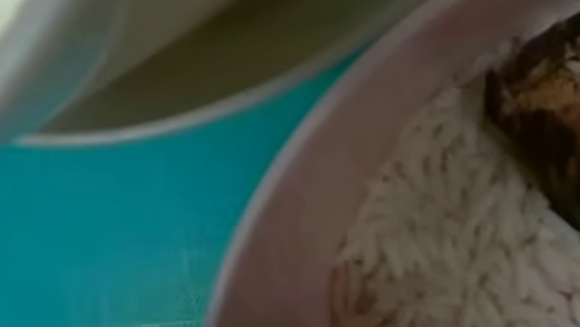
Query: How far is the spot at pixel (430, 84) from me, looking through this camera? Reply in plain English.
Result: Roughly 0.100 meters from the viewpoint.
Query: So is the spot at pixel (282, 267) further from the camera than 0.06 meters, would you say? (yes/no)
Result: yes
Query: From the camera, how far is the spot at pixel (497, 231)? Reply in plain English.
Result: Around 0.107 meters.
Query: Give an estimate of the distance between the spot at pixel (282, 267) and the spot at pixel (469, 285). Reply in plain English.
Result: Looks like 0.030 meters.
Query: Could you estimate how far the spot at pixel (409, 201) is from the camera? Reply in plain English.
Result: About 0.107 meters from the camera.
